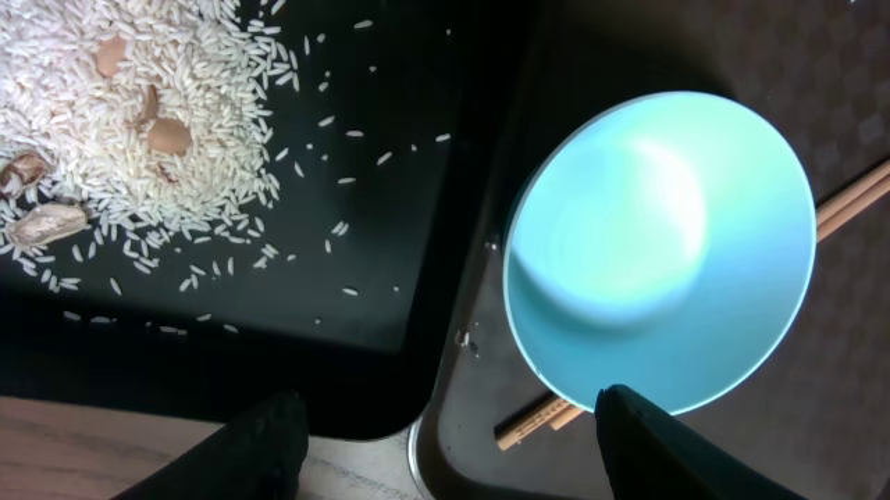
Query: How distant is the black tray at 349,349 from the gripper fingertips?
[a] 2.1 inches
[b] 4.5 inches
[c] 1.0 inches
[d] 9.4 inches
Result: [b]
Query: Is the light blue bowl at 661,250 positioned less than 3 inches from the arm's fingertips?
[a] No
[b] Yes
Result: [a]
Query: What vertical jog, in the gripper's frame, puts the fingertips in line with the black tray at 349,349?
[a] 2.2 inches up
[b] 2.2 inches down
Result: [b]
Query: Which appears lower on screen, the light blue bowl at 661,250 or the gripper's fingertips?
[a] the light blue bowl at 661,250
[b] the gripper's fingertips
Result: [b]
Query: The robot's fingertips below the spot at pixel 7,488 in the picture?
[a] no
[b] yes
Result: [a]
